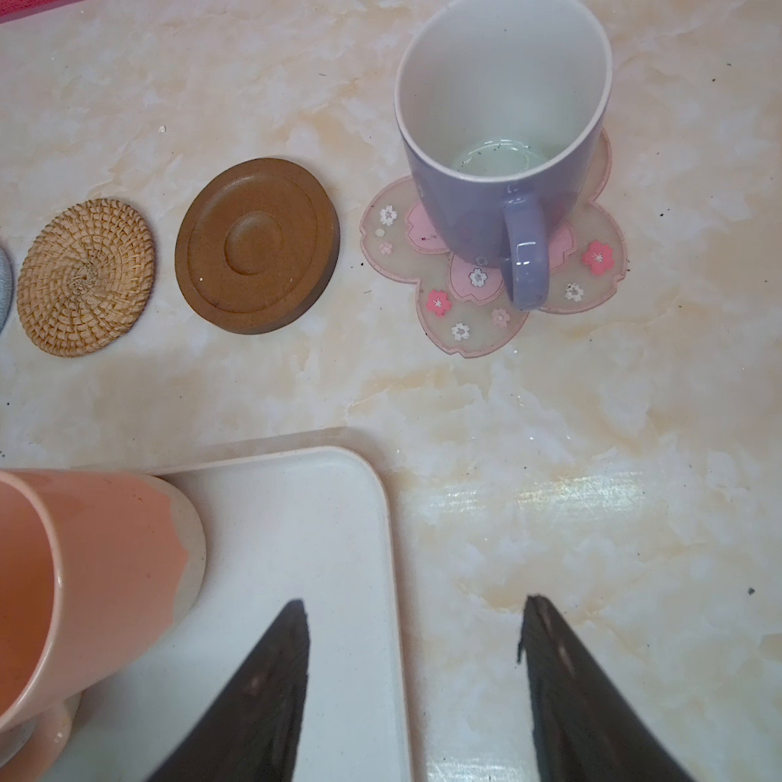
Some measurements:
To center the lavender cup at (501, 135) on the tool axis, the gripper moves 4.9 cm right and 9.2 cm up.
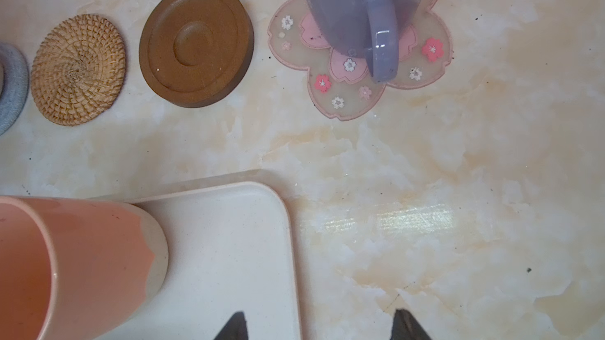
To center the grey-blue coaster at (6, 105) on the tool axis, the gripper moves 32.1 cm left and 2.0 cm up.
